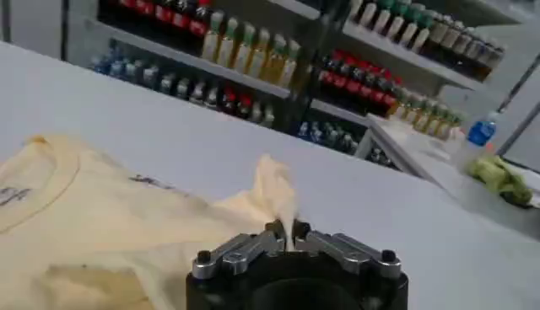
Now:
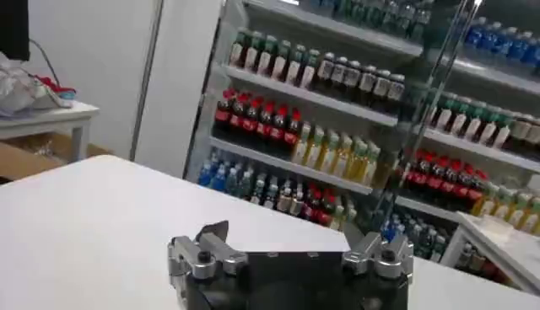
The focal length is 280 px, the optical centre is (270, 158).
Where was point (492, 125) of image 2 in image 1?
[413, 25]
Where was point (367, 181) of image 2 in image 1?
[285, 83]
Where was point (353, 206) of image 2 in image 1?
[271, 111]
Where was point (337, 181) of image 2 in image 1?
[254, 83]
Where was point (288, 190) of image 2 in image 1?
[199, 93]
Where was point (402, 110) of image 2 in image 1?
[324, 2]
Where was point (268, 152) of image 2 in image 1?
[171, 45]
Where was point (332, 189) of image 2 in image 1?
[249, 93]
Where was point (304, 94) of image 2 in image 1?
out of view
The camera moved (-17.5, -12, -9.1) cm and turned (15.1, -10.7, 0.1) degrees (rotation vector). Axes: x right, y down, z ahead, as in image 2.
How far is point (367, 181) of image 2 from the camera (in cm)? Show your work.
In image 1: (285, 83)
Lens distortion: small
With the camera's turn undone = (285, 83) rotated by (-15.1, 10.7, -0.1) degrees = (337, 158)
Disparity in x = 337 − 367 = -30 px
Pixels from centre = 337 − 270 = 67 px
Depth = (focal length × move right − pixels from centre × move ahead) ÷ disparity = (280 × (-17.5) − 67 × (-9.1)) ÷ (-30) = (-4900 − (-609.7)) ÷ (-30) = -4290.3 ÷ (-30) = 143.0 cm
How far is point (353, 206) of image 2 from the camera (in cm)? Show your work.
In image 1: (271, 111)
Lens distortion: small
With the camera's turn undone = (271, 111) rotated by (-15.1, 10.7, -0.1) degrees = (324, 185)
Disparity in x = 324 − 353 = -29 px
Pixels from centre = 324 − 270 = 54 px
Depth = (focal length × move right − pixels from centre × move ahead) ÷ disparity = (280 × (-17.5) − 54 × (-9.1)) ÷ (-29) = (-4900 − (-491.4)) ÷ (-29) = -4408.6 ÷ (-29) = 152.0 cm
